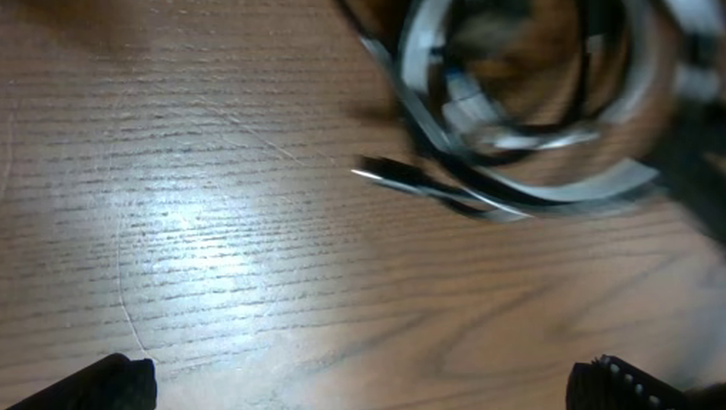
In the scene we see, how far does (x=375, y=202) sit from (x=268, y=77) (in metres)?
0.068

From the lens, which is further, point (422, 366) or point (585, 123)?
point (422, 366)

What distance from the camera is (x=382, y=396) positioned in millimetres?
262

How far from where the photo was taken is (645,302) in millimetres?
324

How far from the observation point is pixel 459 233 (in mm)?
224

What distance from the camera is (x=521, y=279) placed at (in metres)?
0.258

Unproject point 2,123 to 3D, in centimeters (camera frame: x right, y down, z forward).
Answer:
(-10.5, -2.4, 13.5)

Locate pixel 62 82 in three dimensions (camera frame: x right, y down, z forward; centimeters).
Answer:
(-8.8, -3.6, 13.6)

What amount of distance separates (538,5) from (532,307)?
0.171 m

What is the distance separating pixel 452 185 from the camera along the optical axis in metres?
0.208

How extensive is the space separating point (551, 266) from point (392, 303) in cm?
10.0

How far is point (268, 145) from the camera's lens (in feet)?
0.551

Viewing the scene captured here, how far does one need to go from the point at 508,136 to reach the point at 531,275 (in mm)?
93

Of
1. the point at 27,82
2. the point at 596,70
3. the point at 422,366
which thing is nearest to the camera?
the point at 27,82

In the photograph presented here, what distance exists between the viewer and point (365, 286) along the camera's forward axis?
0.712ft

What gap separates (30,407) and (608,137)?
246 millimetres

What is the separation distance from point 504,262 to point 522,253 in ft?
0.039

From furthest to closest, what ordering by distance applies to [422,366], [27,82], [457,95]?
[422,366] > [457,95] > [27,82]

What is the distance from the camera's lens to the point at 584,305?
11.59 inches

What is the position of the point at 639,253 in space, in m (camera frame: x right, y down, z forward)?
(0.175, 0.031, 0.291)

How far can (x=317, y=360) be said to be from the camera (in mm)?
229

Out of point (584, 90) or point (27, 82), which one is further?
point (584, 90)

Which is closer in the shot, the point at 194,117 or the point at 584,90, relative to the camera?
the point at 194,117
